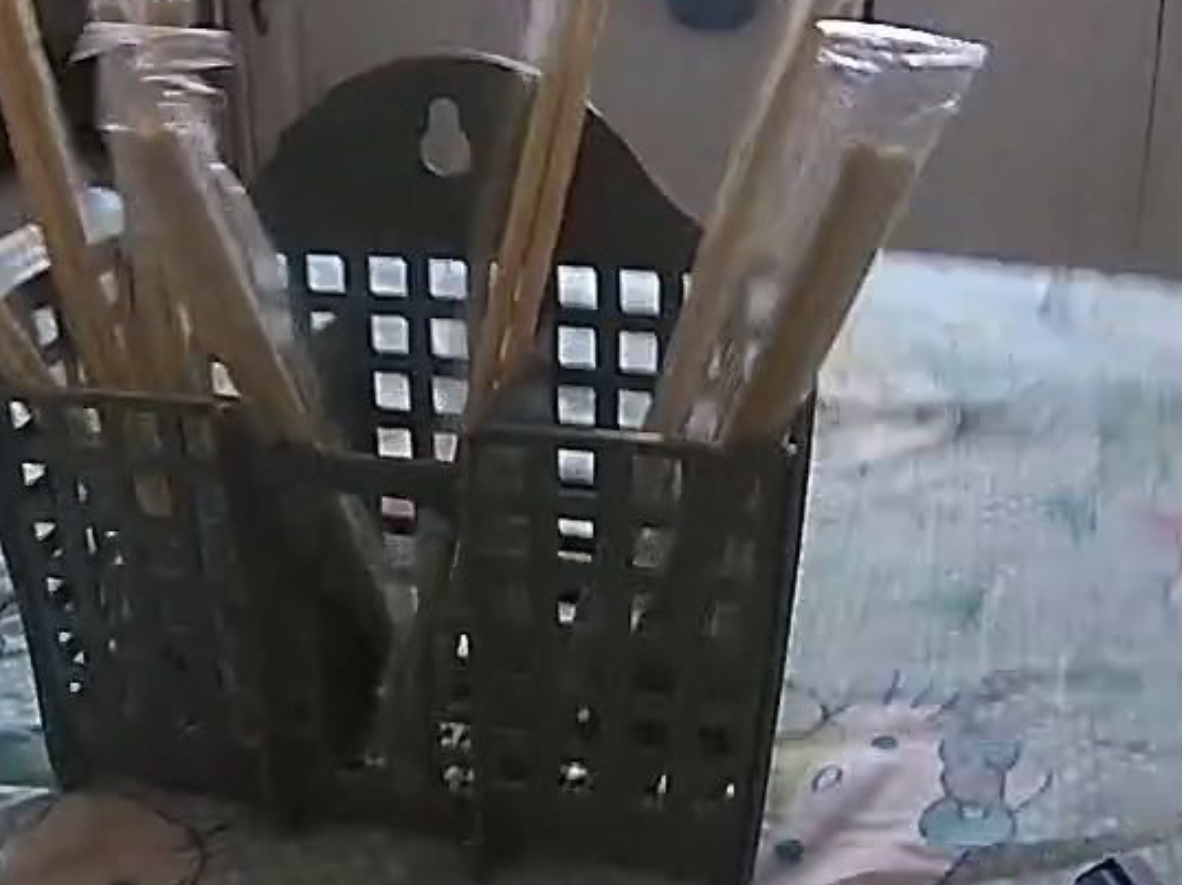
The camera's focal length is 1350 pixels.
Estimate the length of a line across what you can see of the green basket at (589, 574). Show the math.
True size ≈ 17.7 cm
Opposite edges: (323, 818), (461, 57)
Size in pixels = √((461 − 323)² + (818 − 57)²) = 773 px
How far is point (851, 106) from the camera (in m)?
0.176
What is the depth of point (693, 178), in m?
1.734
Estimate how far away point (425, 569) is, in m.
0.269
